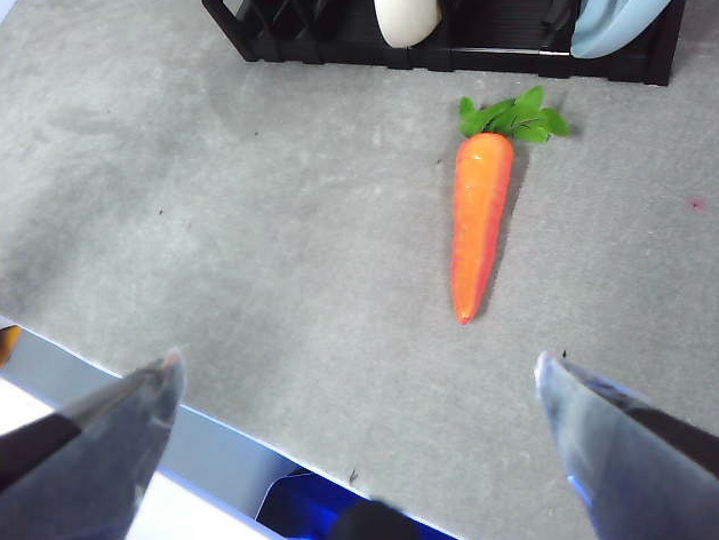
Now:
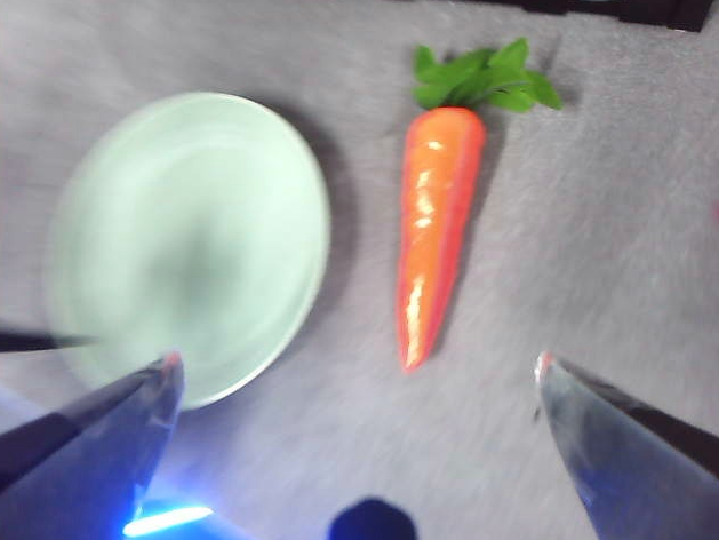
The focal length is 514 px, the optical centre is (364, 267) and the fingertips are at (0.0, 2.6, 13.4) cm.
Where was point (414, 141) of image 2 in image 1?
[461, 157]
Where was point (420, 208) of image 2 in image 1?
[467, 204]
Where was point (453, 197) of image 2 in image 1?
[492, 195]
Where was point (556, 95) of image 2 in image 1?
[566, 127]
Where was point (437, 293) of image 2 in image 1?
[481, 266]
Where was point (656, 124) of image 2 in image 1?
[641, 146]
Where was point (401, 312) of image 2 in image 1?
[454, 279]
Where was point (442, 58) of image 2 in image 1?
[479, 108]
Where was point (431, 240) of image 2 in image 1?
[476, 227]
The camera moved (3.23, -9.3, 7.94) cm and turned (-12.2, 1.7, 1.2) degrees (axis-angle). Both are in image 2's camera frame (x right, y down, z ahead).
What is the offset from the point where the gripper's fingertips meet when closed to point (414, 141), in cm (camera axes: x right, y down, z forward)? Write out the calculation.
In image 1: (461, 157)
Lens distortion: small
Without the rotation = (461, 157) rotated by (12.2, -1.7, -1.2) degrees = (448, 34)
Parallax in y = 34 - 141 = -107 px
Pixels from centre = 34 - 267 = -233 px
Depth = (focal length * move down - pixels from centre * move ahead) / parallax = (514 * (-9.3) - (-233) * 7.94) / (-107) = (-4780.2 - (-1850.02)) / (-107) = -2930.18 / (-107) = 27.4 cm
Right of the camera = (x - centre x) * depth / focal length = (414 - 364) * 27.4 / 514 = 2.7 cm
Down from the camera = (y - centre y) * depth / focal length = (141 - 267) * 27.4 / 514 = -6.7 cm
From the fingertips = (right, down, depth) - fingertips = (2.7, -6.7, 27.4) - (0.0, 2.6, 13.4) = (2.7, -9.3, 14.0) cm
Between the fingers? no
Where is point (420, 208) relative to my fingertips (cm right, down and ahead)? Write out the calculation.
In image 1: (467, 204)
Lens distortion: small
Without the rotation = (467, 204) rotated by (12.2, -1.7, -1.2) degrees = (453, 87)
Parallax in y = 87 - 208 = -121 px
Pixels from centre = 87 - 267 = -180 px
Depth = (focal length * move down - pixels from centre * move ahead) / parallax = (514 * (-9.3) - (-180) * 7.94) / (-121) = (-4780.2 - (-1429.2)) / (-121) = -3351 / (-121) = 27.7 cm
Right of the camera = (x - centre x) * depth / focal length = (420 - 364) * 27.7 / 514 = 3.0 cm
Down from the camera = (y - centre y) * depth / focal length = (208 - 267) * 27.7 / 514 = -3.2 cm
From the fingertips = (right, down, depth) - fingertips = (3.0, -3.2, 27.7) - (0.0, 2.6, 13.4) = (3.0, -5.8, 14.3) cm
Between the fingers? no
